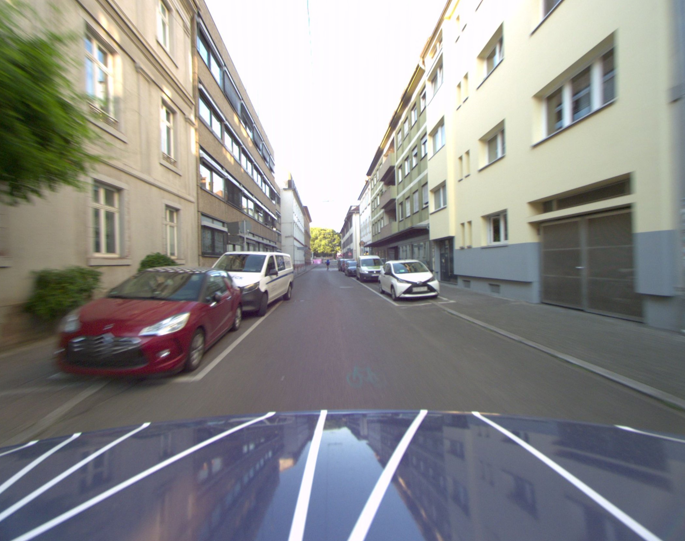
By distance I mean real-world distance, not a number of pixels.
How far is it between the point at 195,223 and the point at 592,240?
42.7ft

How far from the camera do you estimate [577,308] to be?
8187mm

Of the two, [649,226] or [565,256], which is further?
[565,256]

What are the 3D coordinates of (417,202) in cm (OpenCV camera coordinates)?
(481, -449, 1963)

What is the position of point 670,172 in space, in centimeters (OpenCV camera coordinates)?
(553, -168, 535)

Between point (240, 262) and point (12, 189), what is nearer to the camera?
point (12, 189)

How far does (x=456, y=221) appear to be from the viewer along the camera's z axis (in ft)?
44.3

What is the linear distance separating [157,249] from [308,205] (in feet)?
234

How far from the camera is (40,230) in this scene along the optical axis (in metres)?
5.33

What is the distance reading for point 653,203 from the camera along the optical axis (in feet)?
18.1

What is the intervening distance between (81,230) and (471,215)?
12.5m

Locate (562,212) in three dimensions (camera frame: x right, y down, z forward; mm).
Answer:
(5690, -1519, 8074)

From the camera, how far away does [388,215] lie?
29704 mm

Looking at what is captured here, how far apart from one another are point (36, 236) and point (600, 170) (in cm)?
1137

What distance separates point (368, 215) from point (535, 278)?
110 ft

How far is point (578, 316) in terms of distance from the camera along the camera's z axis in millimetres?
7632

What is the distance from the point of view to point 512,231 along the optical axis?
373 inches

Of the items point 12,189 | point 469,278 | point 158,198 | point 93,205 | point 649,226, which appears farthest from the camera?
point 469,278

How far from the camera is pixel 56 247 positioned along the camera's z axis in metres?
5.71

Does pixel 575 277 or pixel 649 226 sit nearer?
pixel 649 226

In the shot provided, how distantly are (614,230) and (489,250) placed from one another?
4263 mm

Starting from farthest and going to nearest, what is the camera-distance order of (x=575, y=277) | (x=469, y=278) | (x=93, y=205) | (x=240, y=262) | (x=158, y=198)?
1. (x=469, y=278)
2. (x=240, y=262)
3. (x=158, y=198)
4. (x=575, y=277)
5. (x=93, y=205)

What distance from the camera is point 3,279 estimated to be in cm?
471
